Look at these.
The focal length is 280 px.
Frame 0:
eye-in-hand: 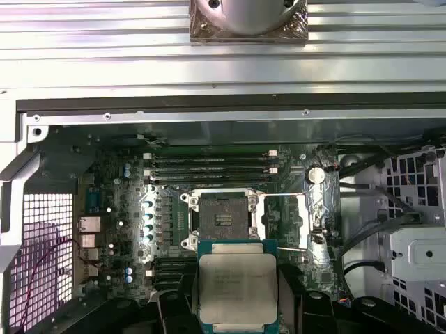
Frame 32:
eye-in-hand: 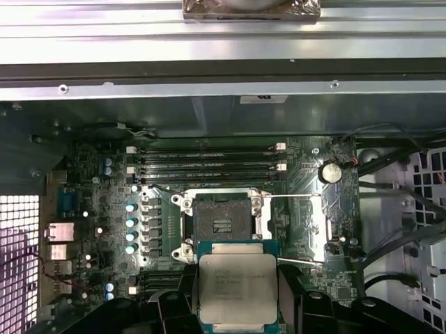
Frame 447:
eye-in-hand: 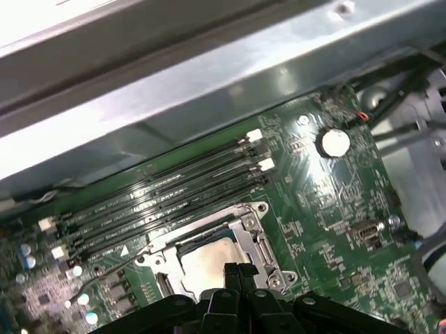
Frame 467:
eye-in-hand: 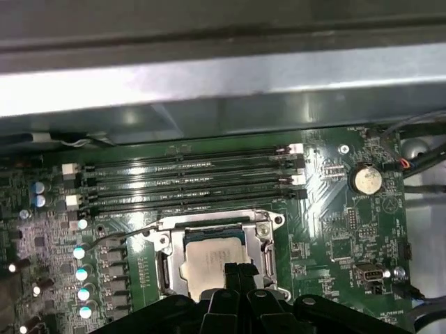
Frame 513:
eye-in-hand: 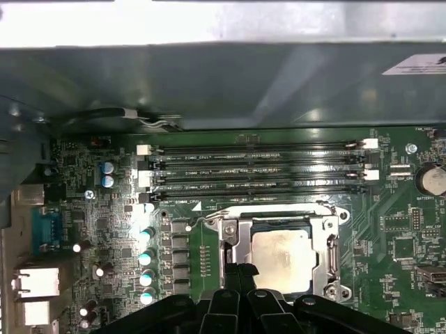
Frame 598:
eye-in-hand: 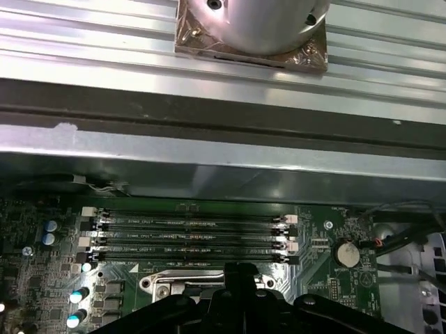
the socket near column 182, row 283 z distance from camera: 0.201 m
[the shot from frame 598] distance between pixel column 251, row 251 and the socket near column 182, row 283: 0.057 m
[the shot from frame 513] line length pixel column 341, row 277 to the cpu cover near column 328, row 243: 0.030 m
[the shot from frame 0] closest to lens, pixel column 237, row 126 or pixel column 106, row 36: Pixel column 237, row 126
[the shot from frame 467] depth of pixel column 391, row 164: 0.199 m
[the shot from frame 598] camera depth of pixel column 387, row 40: 0.327 m
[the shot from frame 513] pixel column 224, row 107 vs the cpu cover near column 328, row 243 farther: The cpu cover near column 328, row 243
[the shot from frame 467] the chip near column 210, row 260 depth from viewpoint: 0.189 m
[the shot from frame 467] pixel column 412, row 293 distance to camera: 0.190 m
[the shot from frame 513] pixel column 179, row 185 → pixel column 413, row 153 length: 0.170 m
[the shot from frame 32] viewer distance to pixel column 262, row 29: 0.325 m
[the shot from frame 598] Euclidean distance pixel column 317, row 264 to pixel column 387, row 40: 0.281 m
